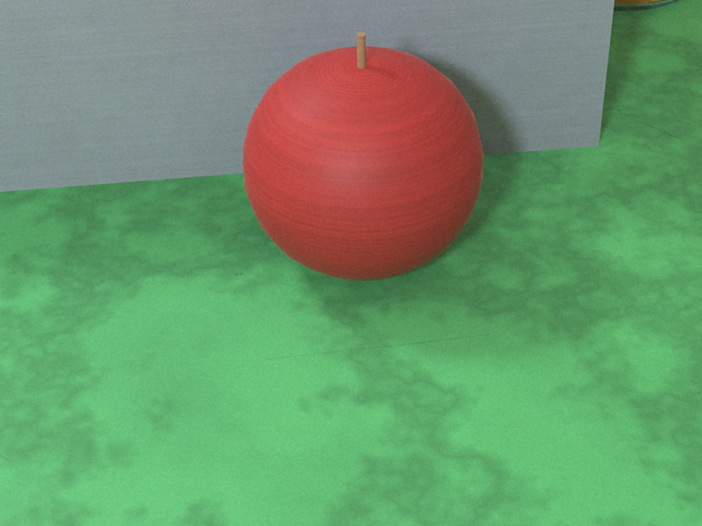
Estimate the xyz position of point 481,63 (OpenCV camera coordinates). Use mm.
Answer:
(43, -65, 462)

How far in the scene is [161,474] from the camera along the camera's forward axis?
36.8cm

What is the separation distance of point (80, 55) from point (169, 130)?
0.127 ft

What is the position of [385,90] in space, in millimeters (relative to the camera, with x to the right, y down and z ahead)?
(9, -48, 394)

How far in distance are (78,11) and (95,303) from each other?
0.090 meters

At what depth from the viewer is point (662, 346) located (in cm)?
40.4

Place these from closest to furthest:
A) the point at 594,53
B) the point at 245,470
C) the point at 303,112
1. the point at 245,470
2. the point at 303,112
3. the point at 594,53

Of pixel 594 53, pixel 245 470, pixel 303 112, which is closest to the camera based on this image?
pixel 245 470

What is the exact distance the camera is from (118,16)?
0.437 meters

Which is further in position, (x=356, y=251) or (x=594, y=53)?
(x=594, y=53)

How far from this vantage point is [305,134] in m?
0.391

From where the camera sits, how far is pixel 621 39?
0.547m

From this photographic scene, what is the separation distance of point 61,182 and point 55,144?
1.5 cm

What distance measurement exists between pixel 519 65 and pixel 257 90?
8.6cm

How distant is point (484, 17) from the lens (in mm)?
452

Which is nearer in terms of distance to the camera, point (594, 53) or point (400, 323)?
point (400, 323)

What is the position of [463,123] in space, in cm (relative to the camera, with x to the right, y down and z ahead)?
(3.2, -4.0, 40.4)

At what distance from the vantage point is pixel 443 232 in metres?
0.405

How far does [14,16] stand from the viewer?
433 millimetres

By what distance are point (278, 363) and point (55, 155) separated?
119 mm

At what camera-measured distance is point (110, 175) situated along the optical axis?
47.2 centimetres

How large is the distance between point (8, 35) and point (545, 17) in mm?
169
